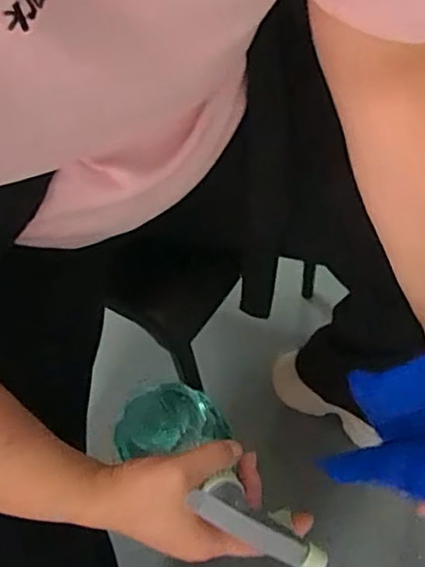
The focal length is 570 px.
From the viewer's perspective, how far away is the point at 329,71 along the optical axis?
1.224ft

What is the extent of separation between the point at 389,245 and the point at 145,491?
236 millimetres

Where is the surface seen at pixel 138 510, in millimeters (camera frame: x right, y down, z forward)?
(-44, 136, 331)

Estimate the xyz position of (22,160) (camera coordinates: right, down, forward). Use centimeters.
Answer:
(-9.2, -5.7, 30.8)

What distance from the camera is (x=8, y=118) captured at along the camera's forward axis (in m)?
0.27

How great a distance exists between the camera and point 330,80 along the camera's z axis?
37.8cm

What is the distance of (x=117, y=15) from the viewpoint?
25.4cm

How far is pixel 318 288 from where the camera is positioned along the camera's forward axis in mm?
1019

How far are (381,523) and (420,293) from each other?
0.51 m

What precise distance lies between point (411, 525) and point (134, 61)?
733 mm

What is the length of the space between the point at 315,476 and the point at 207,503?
1.841 ft

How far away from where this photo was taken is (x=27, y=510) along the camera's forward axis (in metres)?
0.33

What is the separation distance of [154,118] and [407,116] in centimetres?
14.7

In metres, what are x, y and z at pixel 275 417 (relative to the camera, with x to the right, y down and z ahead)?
(0.099, 0.211, 0.873)

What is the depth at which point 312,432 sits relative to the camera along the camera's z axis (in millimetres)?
866

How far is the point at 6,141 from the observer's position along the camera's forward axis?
0.927 feet

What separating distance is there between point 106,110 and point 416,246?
0.21m

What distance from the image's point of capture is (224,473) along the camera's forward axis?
34.8 cm
